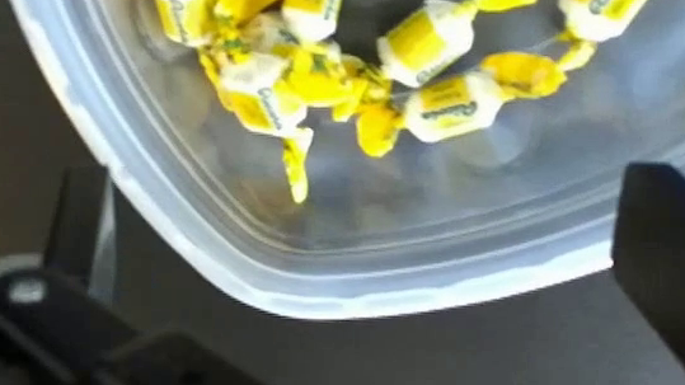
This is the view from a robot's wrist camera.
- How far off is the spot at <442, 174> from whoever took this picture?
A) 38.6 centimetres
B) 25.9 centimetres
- B)
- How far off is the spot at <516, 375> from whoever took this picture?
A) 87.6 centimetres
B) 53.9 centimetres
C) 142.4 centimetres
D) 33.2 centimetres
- D)
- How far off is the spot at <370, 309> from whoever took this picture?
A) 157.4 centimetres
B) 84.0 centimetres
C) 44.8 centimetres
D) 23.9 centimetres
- D)
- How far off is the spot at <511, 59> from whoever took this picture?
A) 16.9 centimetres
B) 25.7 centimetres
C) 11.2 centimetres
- B)
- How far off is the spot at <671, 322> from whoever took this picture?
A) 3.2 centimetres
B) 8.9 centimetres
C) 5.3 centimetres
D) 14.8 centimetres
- D)
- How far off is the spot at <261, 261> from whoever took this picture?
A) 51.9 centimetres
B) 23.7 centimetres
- B)
